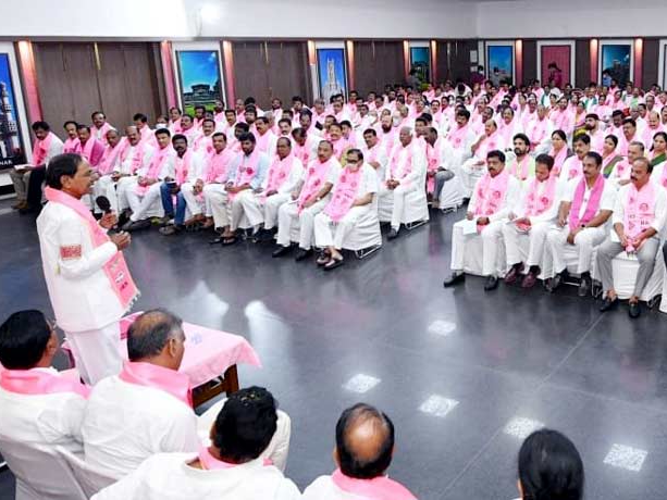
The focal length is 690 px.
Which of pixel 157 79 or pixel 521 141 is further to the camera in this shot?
pixel 157 79

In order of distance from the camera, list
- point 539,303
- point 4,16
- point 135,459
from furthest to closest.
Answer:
point 4,16 → point 539,303 → point 135,459

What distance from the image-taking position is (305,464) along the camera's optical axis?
3.59m

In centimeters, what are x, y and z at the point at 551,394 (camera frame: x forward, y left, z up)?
(419, -132, -87)

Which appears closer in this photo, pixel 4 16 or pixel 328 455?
pixel 328 455

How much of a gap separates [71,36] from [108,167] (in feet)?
11.0

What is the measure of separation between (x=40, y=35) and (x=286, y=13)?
6.06 metres

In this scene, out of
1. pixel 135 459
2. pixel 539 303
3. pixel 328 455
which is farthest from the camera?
pixel 539 303

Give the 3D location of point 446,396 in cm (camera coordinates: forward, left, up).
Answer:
(423, -69, -90)

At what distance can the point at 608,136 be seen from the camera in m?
7.82

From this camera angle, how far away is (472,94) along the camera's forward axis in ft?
57.2

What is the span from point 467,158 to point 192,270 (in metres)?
4.77

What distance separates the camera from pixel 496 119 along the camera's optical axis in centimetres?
1146

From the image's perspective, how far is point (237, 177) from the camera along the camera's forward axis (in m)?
8.27

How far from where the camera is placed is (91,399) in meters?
2.42

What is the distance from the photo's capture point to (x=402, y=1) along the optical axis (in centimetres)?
1895

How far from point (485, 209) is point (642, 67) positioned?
15809mm

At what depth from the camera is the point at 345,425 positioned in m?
1.97

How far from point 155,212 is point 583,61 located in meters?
15.9

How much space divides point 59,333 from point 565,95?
1194 cm

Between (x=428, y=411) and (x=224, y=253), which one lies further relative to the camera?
(x=224, y=253)

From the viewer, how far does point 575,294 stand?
584 cm

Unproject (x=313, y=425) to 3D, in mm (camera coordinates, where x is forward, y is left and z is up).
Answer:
(3964, 113, -1014)
